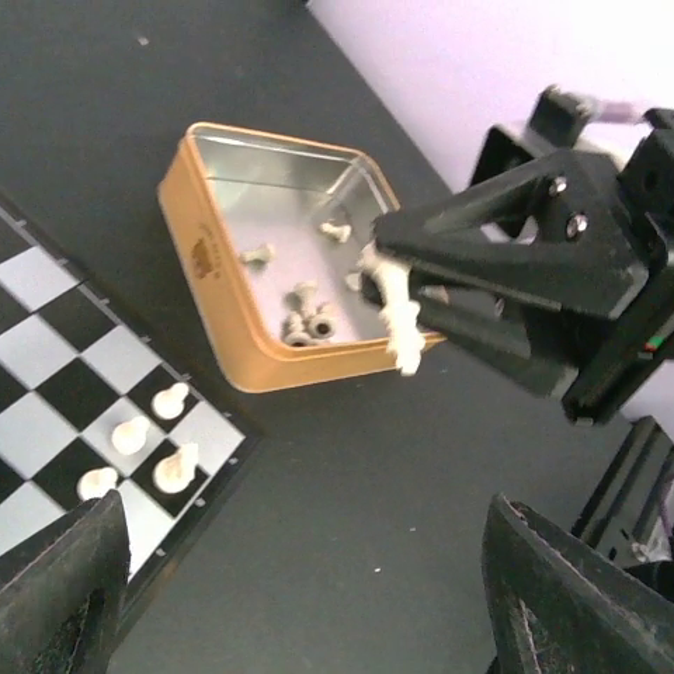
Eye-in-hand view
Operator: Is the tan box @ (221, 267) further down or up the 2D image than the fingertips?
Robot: up
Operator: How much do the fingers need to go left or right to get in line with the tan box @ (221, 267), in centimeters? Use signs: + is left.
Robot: 5.6
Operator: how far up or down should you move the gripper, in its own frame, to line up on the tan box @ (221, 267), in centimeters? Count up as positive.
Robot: -3.6
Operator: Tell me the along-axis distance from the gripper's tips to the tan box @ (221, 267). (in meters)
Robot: 0.257
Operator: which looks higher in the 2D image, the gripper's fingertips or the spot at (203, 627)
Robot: the gripper's fingertips
